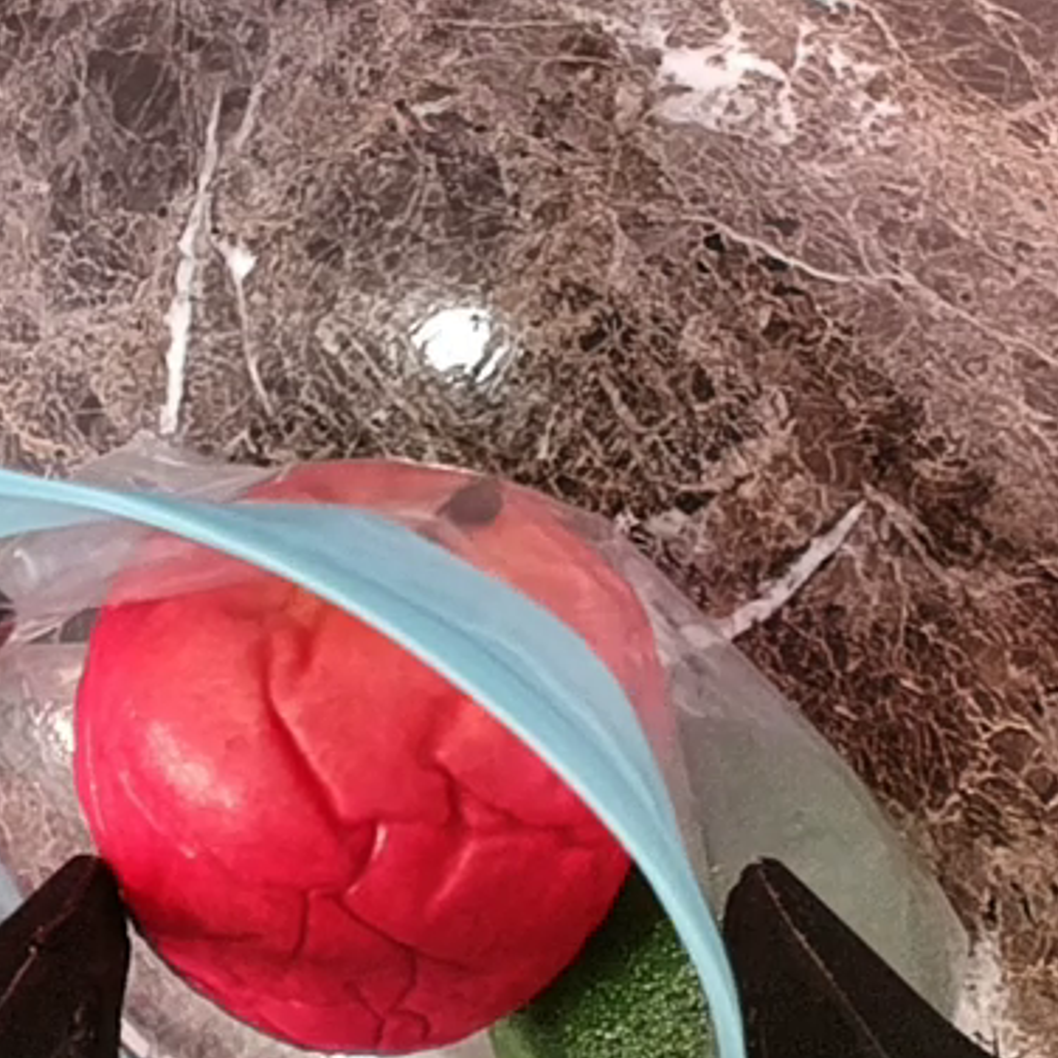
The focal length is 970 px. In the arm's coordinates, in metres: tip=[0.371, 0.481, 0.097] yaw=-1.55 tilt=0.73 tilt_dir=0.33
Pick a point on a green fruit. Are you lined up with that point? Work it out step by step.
Green fruit: pixel (614, 1031)
Where the gripper would land if lowered vertically: (427, 916)
Gap right in the image ≈ 0.020 m
Gap up in the image ≈ -0.016 m
Image right, in the arm's axes = (cos(yaw), sin(yaw)) = (cos(-1.55), sin(-1.55)) = (0.021, -1.000)
Image up, in the arm's axes = (-sin(yaw), cos(yaw)) = (1.000, 0.021)
Move = gap right × image right + gap up × image up = 0.020 × (0.021, -1.000) + (-0.016) × (1.000, 0.021) = (-0.016, -0.020) m
New position = tip + move = (0.371, 0.481) + (-0.016, -0.020) = (0.355, 0.461) m
Length of the move = √((-0.016)² + (-0.020)²) = 0.026 m
Lined up (within 0.02 m)? 0.026 ≥ 0.02, so no
